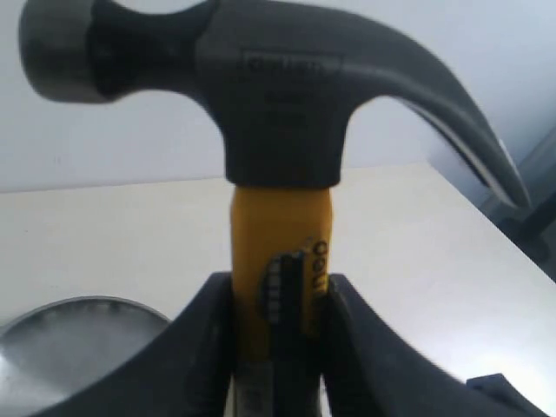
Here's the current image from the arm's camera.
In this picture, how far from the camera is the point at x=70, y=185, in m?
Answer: about 0.545 m
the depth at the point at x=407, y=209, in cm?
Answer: about 81.8 cm
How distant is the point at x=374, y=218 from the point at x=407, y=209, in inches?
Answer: about 3.9 in
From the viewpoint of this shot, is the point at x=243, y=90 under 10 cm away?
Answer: yes
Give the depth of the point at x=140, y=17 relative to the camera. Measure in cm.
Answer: about 8.2 cm
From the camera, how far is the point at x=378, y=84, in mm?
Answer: about 84 mm
